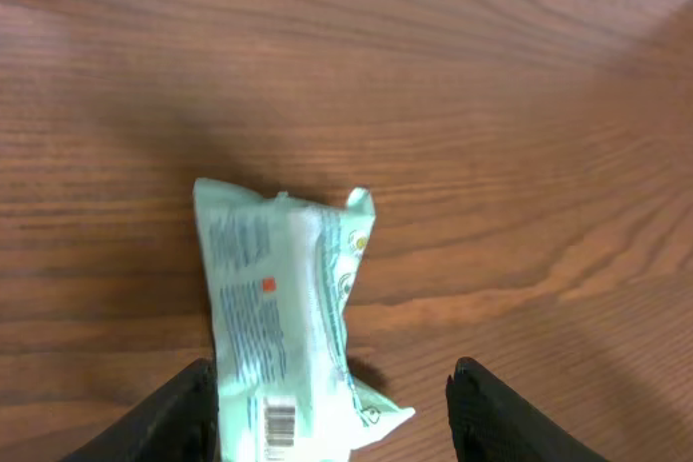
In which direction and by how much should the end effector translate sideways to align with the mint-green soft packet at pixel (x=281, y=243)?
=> 0.019m left, more or less.
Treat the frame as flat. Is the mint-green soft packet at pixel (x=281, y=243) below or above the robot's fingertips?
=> In the frame, the mint-green soft packet at pixel (x=281, y=243) is above the robot's fingertips.
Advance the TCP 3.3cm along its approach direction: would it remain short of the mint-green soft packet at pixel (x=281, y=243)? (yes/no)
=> yes
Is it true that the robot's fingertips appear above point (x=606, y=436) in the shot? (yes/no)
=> Yes.
